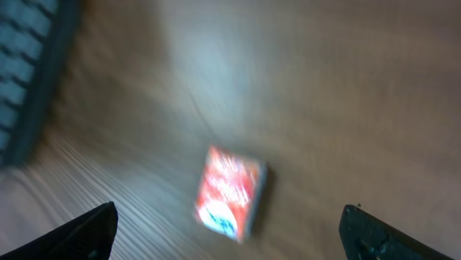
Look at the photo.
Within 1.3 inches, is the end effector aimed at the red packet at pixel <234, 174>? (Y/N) N
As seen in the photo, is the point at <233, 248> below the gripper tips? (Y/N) Y.
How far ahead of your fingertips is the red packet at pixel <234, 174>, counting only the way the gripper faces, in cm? Around 10.8 centimetres forward.
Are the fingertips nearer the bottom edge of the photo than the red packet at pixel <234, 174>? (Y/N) Y.
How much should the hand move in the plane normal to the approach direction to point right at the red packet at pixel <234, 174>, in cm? It's 0.5 centimetres right and 5.7 centimetres down.
